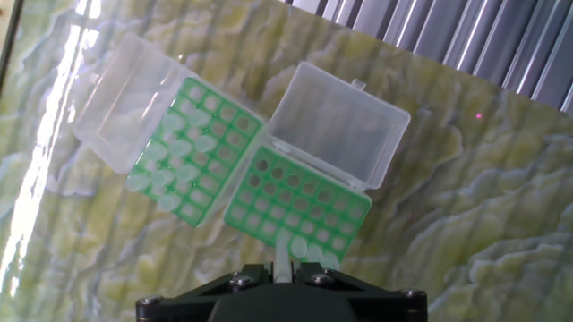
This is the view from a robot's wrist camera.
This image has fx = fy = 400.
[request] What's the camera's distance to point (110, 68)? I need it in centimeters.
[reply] About 51.2 cm from the camera.
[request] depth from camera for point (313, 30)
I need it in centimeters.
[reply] Approximately 49.7 cm.
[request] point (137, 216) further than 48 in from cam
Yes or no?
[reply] No
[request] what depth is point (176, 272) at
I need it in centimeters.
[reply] It's roughly 54.2 cm from the lens.
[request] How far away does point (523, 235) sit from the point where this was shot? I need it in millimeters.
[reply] 518 mm or so.
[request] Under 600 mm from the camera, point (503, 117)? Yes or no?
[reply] Yes
